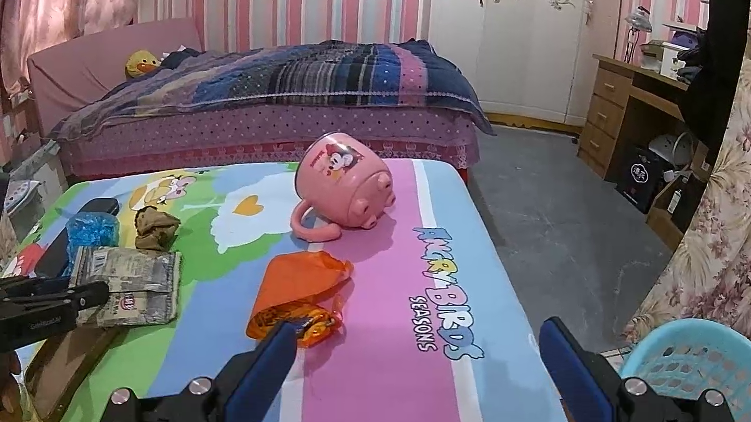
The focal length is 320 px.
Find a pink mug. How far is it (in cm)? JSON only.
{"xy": [341, 179], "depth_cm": 26.0}
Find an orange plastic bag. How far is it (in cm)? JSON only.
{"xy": [300, 280], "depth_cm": 21.0}
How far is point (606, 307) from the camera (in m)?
0.883
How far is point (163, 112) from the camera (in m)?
0.860
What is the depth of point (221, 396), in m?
0.065
